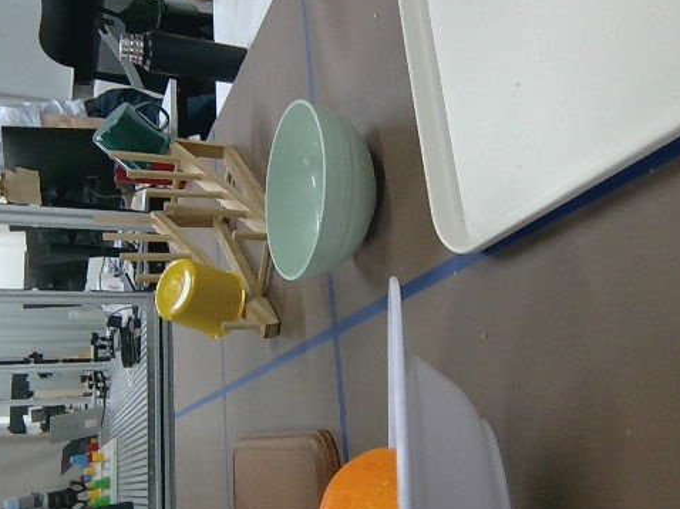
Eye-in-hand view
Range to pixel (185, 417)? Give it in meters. approx. 1.125 meters
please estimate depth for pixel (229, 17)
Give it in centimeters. approx. 129.7 centimeters
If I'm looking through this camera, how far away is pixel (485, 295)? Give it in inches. approx. 14.2 inches
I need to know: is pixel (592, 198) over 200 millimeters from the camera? yes
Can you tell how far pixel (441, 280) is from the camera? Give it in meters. approx. 0.404 meters
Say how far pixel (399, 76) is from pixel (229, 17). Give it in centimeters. approx. 93.8 centimeters
